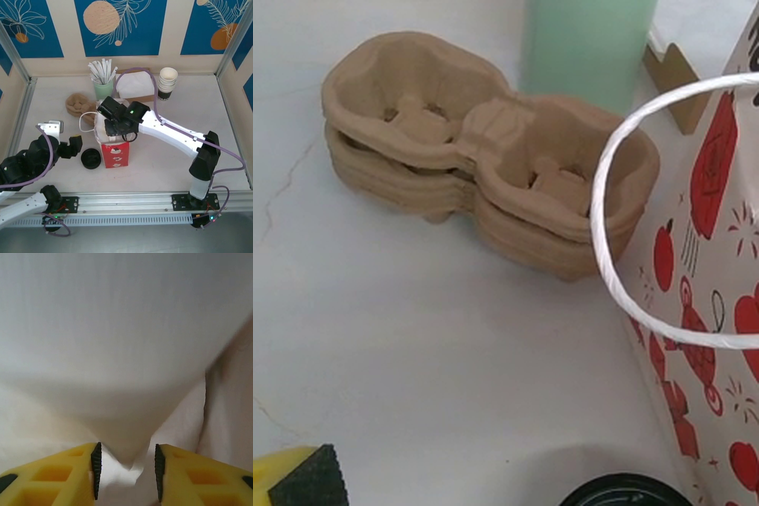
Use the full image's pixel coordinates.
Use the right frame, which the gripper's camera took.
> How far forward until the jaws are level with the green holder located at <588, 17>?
About 15 inches.
